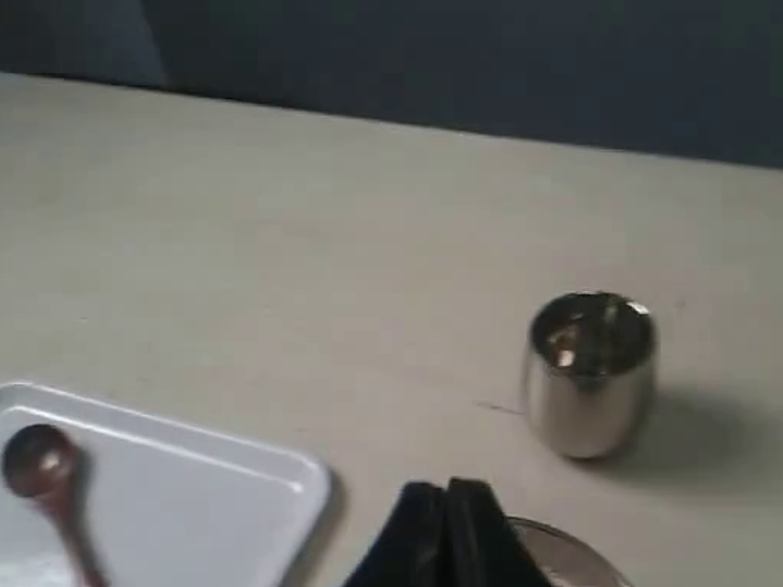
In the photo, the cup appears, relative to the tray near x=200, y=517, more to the right.
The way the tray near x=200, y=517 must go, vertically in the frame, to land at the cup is up.
